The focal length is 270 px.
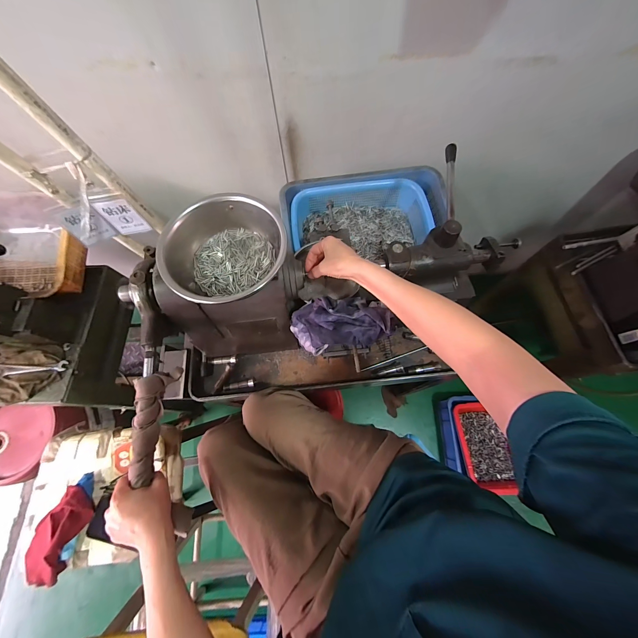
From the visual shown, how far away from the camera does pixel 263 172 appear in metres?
0.83

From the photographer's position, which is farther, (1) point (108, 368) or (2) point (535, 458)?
(1) point (108, 368)

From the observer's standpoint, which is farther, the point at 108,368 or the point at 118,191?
the point at 108,368

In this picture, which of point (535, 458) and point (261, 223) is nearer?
point (535, 458)

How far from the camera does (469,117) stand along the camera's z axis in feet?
2.28

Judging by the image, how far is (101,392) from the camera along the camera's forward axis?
73.2 cm

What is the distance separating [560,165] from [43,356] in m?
1.59

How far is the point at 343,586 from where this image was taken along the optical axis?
33.0 centimetres

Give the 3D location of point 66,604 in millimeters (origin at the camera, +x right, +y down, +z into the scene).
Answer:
(-995, 1126, 1061)

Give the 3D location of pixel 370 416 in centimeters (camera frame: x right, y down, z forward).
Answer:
(23.5, 44.7, 123.4)

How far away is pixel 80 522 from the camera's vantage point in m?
0.56

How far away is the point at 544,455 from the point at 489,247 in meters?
0.38

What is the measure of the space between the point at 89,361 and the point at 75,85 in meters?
0.63

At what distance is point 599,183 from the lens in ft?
3.05

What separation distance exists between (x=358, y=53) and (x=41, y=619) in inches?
83.80

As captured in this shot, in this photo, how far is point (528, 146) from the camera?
83.1 cm

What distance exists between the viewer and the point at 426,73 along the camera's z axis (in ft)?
1.94

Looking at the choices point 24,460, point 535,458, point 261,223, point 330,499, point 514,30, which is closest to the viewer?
point 535,458

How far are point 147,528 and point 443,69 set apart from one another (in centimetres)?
98.7

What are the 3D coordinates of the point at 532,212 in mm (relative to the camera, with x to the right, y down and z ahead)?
(843, -419, 1063)

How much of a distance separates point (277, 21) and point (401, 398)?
4.140 ft

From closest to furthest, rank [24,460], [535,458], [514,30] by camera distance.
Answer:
[535,458] < [514,30] < [24,460]

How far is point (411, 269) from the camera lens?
47.7 centimetres
